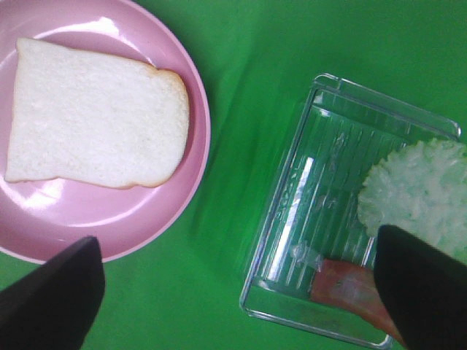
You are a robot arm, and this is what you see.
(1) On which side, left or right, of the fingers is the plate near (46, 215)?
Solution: left
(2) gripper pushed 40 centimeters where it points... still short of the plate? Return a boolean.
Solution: false
